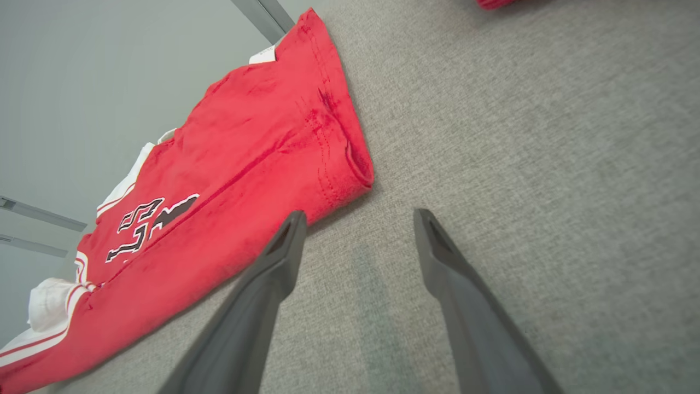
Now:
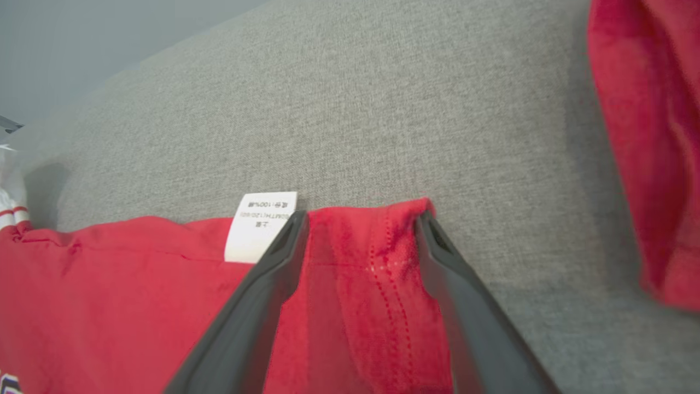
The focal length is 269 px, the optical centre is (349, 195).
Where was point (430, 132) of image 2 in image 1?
[373, 27]
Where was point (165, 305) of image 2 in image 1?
[244, 173]
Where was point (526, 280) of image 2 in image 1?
[434, 47]
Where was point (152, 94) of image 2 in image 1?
hidden
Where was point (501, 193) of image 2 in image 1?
[413, 25]
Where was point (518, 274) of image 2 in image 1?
[429, 47]
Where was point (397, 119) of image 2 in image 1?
[355, 32]
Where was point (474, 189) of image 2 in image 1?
[400, 32]
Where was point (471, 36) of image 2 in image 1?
out of view
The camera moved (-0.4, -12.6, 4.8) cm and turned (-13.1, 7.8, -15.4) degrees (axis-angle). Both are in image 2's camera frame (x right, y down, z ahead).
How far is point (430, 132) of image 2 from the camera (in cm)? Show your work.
In image 1: (373, 27)
Lens distortion: small
Corrected for the turn = (373, 27) rotated by (13.1, -7.8, 15.4) degrees = (398, -59)
Disparity in y = -59 - 132 = -191 px
Pixels from centre = -59 - 195 = -254 px
Depth = (focal length × move down - pixels from centre × move ahead) / disparity = (269 × (-12.6) - (-254) × 4.8) / (-191) = (-3389.4 - (-1219.2)) / (-191) = -2170.2 / (-191) = 11.4 cm
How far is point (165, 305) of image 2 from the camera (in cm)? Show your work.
In image 1: (244, 173)
Lens distortion: small
Corrected for the turn = (244, 173) rotated by (13.1, -7.8, 15.4) degrees = (211, 69)
Disparity in y = 69 - 305 = -236 px
Pixels from centre = 69 - 195 = -126 px
Depth = (focal length × move down - pixels from centre × move ahead) / disparity = (269 × (-12.6) - (-126) × 4.8) / (-236) = (-3389.4 - (-604.8)) / (-236) = -2784.6 / (-236) = 11.8 cm
